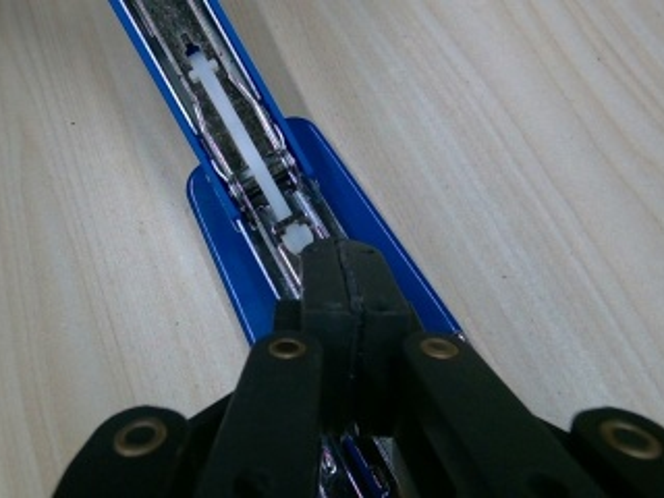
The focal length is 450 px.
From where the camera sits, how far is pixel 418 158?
0.504 feet

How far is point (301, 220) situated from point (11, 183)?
0.13 meters

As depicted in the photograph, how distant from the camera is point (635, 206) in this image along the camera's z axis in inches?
5.78

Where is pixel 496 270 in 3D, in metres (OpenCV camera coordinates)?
(0.051, 0.007, 0.143)

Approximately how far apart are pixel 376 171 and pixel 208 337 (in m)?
0.08

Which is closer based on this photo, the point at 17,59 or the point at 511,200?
the point at 511,200

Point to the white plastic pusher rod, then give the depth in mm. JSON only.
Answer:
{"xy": [237, 125], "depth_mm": 124}

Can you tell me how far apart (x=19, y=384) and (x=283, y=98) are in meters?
0.13

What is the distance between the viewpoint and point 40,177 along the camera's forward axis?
15.8 centimetres

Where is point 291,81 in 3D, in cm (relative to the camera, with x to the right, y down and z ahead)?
(-1.5, -6.1, 16.3)

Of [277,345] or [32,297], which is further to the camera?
[32,297]

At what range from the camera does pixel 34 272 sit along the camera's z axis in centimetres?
14.9

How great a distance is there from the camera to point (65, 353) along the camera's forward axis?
0.465ft

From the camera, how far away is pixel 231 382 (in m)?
0.14

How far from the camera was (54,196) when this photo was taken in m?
0.16

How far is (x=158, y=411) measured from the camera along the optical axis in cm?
5.9

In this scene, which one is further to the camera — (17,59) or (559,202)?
(17,59)

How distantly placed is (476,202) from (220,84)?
0.286 feet
